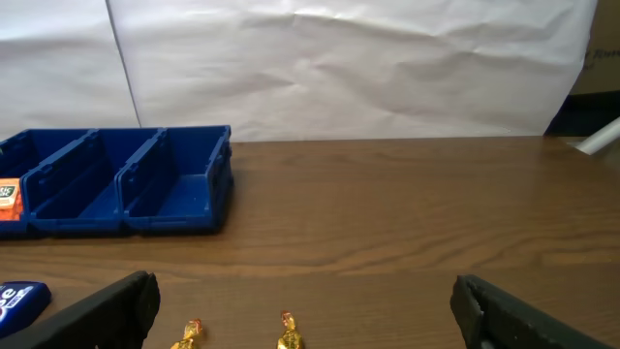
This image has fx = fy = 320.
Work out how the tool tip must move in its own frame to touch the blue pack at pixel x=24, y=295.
Left by 248 mm; down by 145 mm; forward by 115 mm.
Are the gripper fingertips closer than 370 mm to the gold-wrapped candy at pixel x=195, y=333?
Yes.
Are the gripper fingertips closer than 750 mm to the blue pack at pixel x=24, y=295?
Yes.
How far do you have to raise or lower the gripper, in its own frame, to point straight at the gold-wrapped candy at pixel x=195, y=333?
Down by 163 mm.
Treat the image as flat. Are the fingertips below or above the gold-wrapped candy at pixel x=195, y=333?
Above.
